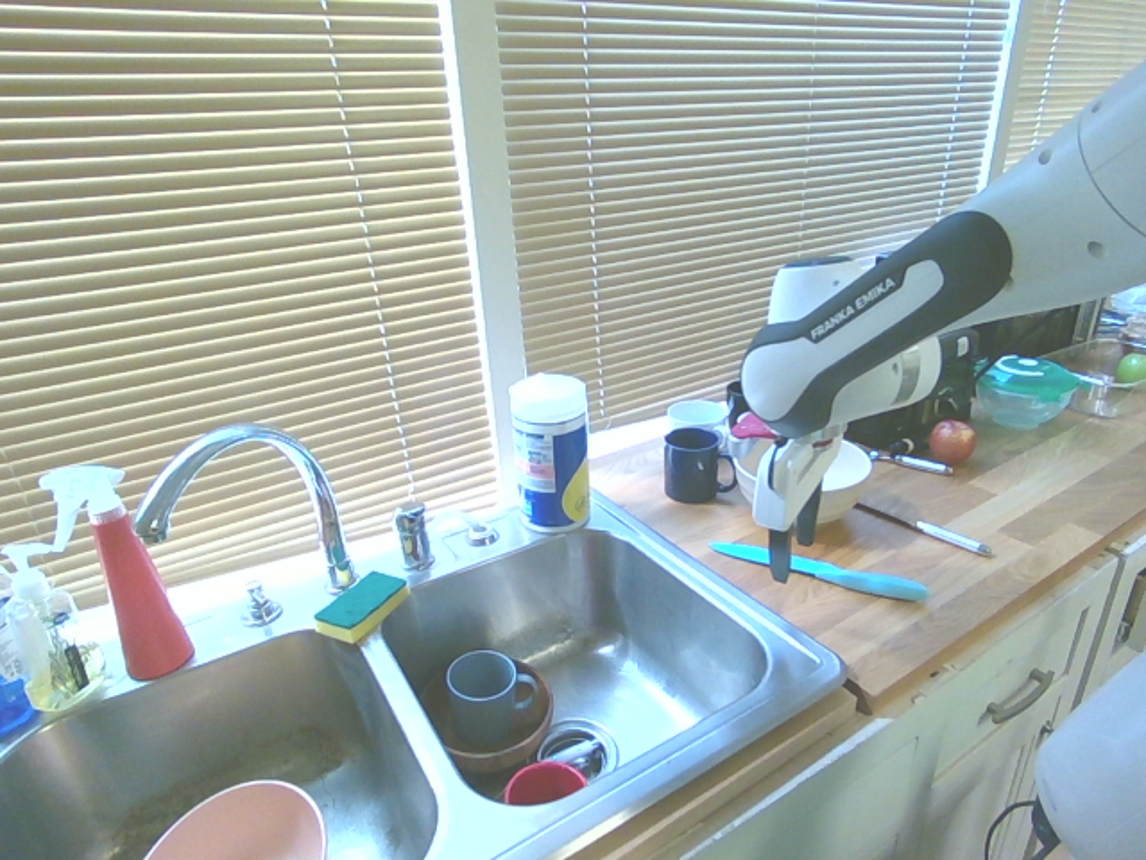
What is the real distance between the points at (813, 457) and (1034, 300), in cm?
34.3
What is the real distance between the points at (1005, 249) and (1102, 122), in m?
0.078
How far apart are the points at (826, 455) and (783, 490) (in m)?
0.138
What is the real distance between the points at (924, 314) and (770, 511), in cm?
28.7
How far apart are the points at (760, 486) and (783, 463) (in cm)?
3.3
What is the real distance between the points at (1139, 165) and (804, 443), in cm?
39.1
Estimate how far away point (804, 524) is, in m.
0.852
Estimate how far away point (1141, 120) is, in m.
0.370
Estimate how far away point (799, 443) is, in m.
0.730
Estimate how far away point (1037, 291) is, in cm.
43.9
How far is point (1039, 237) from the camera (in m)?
0.425
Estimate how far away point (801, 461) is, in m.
0.718
